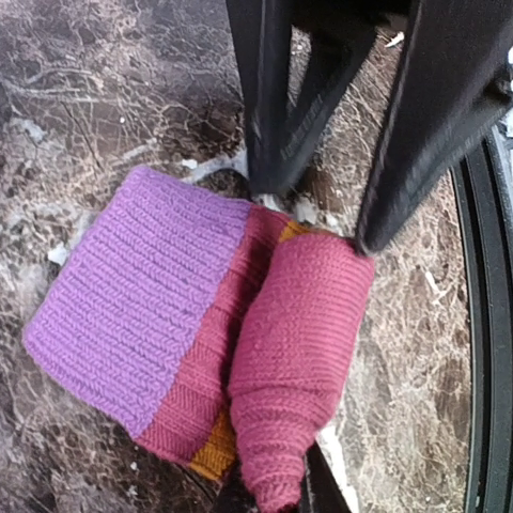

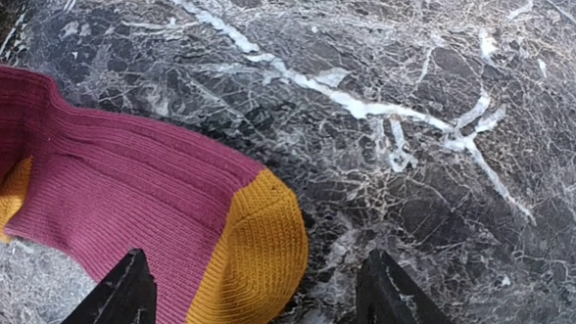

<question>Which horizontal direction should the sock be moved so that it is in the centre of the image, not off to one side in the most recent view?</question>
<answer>right</answer>
